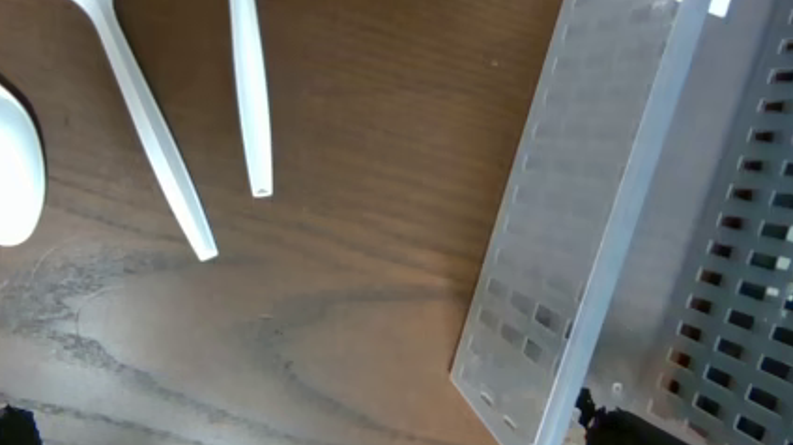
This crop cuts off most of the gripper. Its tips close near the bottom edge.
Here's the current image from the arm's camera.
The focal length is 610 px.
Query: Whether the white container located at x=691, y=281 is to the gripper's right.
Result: Yes.
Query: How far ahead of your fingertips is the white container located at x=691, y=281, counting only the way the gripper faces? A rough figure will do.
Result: 0.18 m.
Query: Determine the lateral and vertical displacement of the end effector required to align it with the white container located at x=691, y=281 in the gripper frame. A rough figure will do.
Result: Right 0.18 m, then down 0.08 m.
